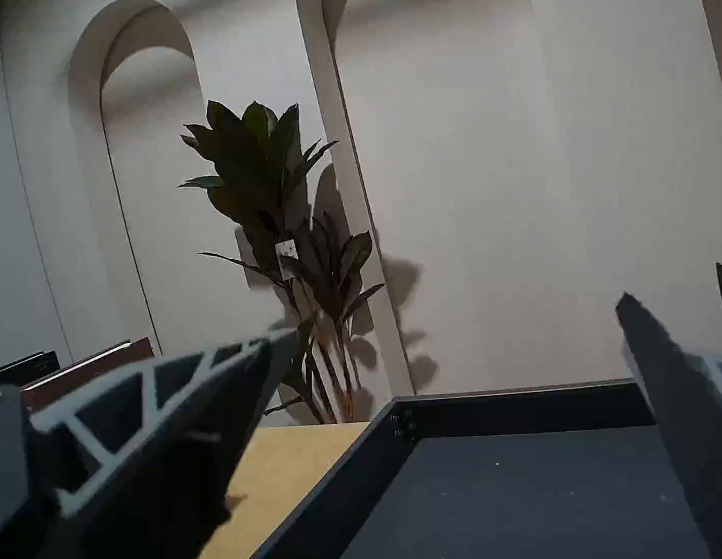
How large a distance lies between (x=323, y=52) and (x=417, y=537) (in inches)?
67.36

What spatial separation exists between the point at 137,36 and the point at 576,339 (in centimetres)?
232.0

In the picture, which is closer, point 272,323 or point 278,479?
point 278,479

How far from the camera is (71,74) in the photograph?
2.21 meters

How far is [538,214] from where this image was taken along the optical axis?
5.471 feet

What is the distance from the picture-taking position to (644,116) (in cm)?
128.1

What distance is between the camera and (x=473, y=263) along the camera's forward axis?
5.986ft

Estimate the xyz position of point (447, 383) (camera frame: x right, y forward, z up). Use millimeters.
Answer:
(332, 2003, -428)

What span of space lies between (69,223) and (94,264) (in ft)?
0.78

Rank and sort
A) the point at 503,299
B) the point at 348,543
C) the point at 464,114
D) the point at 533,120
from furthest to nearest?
1. the point at 503,299
2. the point at 464,114
3. the point at 533,120
4. the point at 348,543

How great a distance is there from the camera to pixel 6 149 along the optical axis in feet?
7.74

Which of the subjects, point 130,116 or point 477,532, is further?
point 130,116

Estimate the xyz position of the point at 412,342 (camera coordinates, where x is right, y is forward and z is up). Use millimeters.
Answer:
(194, 2022, -264)

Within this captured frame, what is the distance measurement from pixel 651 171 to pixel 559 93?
14.65 inches

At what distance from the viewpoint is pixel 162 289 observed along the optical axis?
8.185 feet

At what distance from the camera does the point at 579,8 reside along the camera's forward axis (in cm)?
127.6

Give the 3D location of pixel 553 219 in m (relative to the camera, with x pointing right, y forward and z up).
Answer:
(0.662, 1.648, 0.194)

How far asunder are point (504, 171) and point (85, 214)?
188.8 cm

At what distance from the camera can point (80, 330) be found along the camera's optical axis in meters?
2.54

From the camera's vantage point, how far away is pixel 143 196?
2.41 m

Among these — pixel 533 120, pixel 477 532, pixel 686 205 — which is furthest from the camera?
pixel 533 120

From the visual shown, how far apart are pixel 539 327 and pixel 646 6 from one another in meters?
1.16

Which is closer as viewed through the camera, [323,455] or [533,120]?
[323,455]
